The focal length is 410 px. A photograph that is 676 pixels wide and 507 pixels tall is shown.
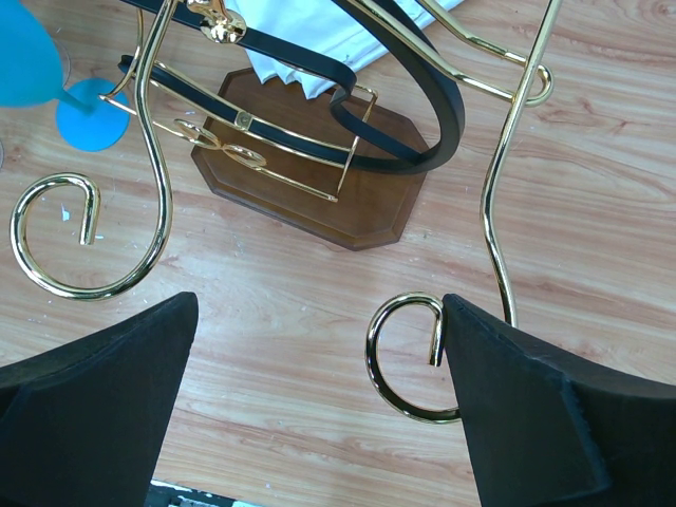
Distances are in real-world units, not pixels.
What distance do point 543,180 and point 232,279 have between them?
0.315 m

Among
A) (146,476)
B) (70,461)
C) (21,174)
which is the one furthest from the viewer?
(21,174)

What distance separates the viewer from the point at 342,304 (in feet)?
1.284

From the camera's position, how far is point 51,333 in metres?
0.396

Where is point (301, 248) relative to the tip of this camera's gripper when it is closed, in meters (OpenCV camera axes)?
(-0.026, -0.021, 0.247)

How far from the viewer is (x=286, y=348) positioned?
0.389 metres

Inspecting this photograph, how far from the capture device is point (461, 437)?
0.379 m

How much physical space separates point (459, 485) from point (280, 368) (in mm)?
198

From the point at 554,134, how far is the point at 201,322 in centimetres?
38.8

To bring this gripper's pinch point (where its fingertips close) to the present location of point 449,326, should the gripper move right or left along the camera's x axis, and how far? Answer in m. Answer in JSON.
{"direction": "right", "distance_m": 0.045}

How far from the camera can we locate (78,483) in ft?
0.270

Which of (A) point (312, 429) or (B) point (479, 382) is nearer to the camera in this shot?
(B) point (479, 382)

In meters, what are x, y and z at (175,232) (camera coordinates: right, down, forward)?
(-0.155, -0.017, 0.400)

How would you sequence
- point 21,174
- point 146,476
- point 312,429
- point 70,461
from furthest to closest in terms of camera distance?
point 21,174, point 312,429, point 146,476, point 70,461

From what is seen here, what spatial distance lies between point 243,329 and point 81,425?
1.031 feet

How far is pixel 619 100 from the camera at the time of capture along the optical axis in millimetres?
399

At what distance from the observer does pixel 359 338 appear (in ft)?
1.275

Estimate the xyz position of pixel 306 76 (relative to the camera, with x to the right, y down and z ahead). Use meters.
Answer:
(-0.026, -0.161, 0.378)

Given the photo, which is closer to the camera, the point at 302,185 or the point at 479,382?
the point at 479,382

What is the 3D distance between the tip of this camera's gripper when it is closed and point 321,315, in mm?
246

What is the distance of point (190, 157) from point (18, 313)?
22.7cm

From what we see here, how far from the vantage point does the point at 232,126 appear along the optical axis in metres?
0.366

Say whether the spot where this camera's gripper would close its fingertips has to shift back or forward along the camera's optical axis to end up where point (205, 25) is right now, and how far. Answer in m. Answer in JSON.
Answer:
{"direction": "forward", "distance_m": 0.042}

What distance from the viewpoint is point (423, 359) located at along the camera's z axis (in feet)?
1.265

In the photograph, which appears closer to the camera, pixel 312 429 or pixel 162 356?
pixel 162 356

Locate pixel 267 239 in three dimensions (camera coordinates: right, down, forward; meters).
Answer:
(-0.065, -0.011, 0.398)

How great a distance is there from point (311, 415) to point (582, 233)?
311 millimetres
